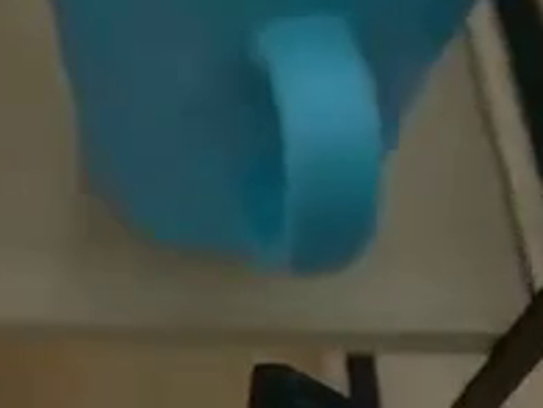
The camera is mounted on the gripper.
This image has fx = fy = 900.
Q1. Which is nearer to us in this shot, the point at (123, 23) or the point at (494, 68)?
A1. point at (123, 23)

Q2. depth of the point at (367, 334)
(Unit: inches) Leave out the unit.
A2. 8.3

Q3. What's the depth of the point at (278, 278) in this frame (inches)? Leave out the unit.
A3. 8.5

Q4. Please identify which of the point at (416, 215) and the point at (292, 384) is nearest the camera.
A4. point at (292, 384)

Q5. Give me the range from the camera to the point at (511, 220). (Unit: inches) Leave out the unit.
A5. 9.2

Q6. dist the point at (278, 278) to the point at (416, 215) (inches)? Leave out the unit.
A6. 1.5

